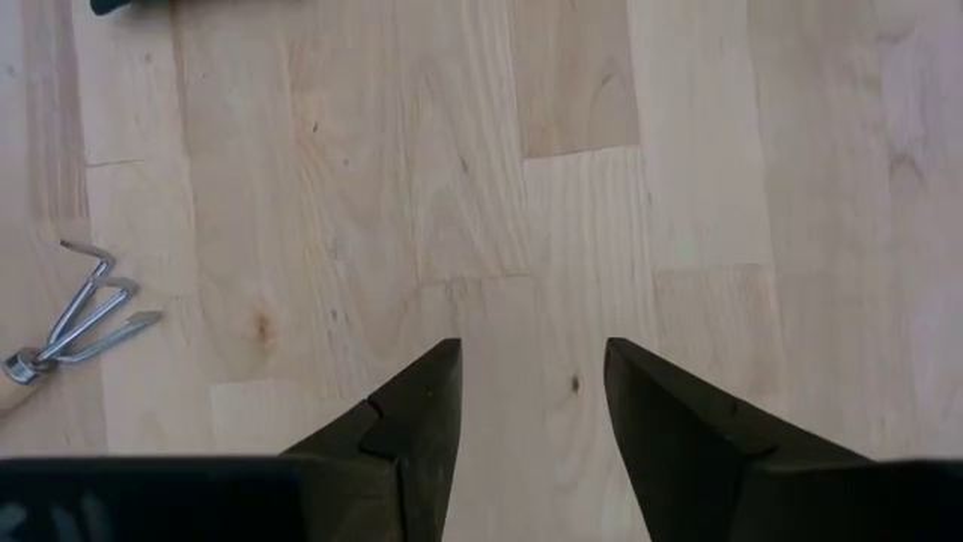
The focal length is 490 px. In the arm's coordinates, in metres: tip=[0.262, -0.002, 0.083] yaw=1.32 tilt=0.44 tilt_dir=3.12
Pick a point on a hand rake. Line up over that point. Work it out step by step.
Hand rake: at (68, 325)
Where the gripper would land: (533, 335)
Offset right in the image ~ -0.198 m
Offset up in the image ~ 0.002 m
Image right, in the arm's axes = (cos(yaw), sin(yaw)) = (cos(1.32), sin(1.32)) = (0.248, 0.969)
Image up, in the arm's axes = (-sin(yaw), cos(yaw)) = (-0.969, 0.248)
Move = offset right * image right + offset up * image up = -0.198 * (0.248, 0.969) + 0.002 * (-0.969, 0.248) = (-0.051, -0.191) m
Target = tip + move = (0.262, -0.002) + (-0.051, -0.191) = (0.211, -0.193) m
Length of the move = sqrt((-0.051)**2 + (-0.191)**2) = 0.198 m
Lined up already (within 0.02 m)? 0.198 >= 0.02, so no
